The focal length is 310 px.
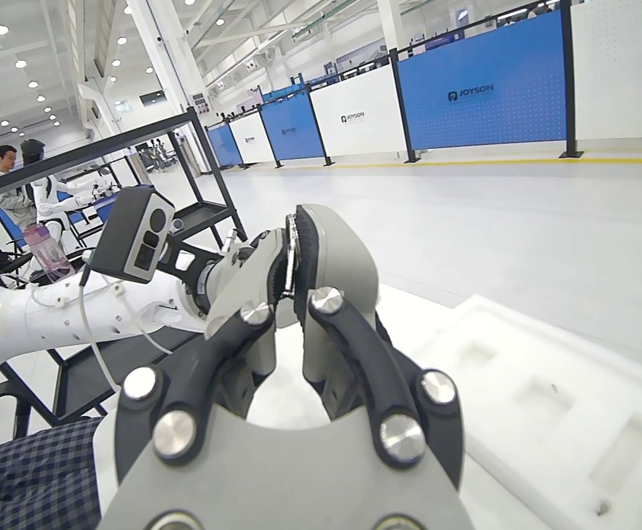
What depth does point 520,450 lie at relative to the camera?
33.1cm

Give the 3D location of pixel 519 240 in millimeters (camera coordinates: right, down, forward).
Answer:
(1089, -129, 1721)

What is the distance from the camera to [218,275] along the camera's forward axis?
0.878ft

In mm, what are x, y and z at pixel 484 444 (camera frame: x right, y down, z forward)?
(170, 190, 343)

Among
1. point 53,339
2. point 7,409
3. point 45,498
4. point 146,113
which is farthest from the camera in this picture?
point 146,113

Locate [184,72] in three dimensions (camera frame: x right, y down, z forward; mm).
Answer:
(-1694, -2341, 3300)

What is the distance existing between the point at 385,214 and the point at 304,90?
2.939m

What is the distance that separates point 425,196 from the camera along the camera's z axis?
8.632 ft

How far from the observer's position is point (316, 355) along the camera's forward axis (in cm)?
9.5

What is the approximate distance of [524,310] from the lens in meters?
1.302

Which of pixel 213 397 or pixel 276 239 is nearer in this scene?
pixel 213 397

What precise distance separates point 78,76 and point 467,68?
250.00 inches

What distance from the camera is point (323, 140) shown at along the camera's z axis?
462.1 centimetres

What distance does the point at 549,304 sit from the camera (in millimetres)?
1300

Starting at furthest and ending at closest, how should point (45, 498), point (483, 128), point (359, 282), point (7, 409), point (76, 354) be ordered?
point (483, 128) → point (7, 409) → point (76, 354) → point (45, 498) → point (359, 282)

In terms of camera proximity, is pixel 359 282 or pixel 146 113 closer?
pixel 359 282

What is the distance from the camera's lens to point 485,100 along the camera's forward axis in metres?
2.853

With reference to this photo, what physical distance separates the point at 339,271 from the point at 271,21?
7.273 metres

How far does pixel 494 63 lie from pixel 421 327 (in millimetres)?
3176

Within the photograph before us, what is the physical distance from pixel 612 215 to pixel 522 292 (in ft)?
2.808

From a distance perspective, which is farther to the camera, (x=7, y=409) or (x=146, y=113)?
(x=146, y=113)

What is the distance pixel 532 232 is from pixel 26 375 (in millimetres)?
3261

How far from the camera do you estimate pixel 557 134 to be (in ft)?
8.475
